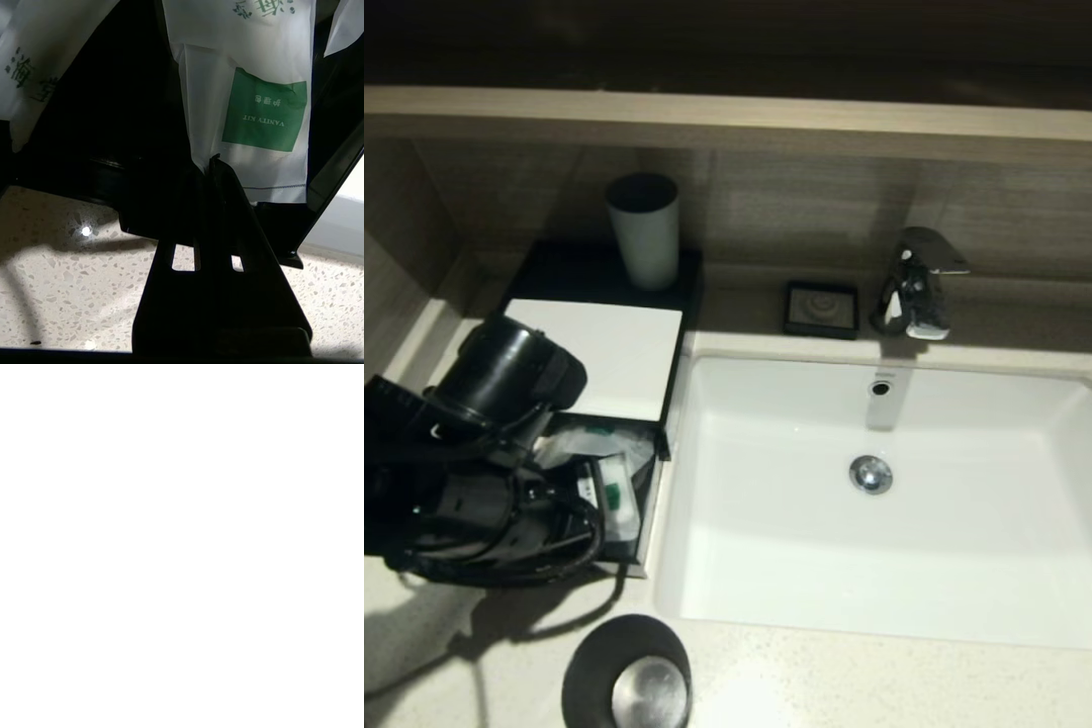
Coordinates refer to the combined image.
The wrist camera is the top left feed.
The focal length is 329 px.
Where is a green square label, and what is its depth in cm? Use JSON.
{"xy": [253, 121], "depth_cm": 13.4}
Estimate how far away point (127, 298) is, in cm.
20.9
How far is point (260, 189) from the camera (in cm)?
14.6
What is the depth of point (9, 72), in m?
0.104
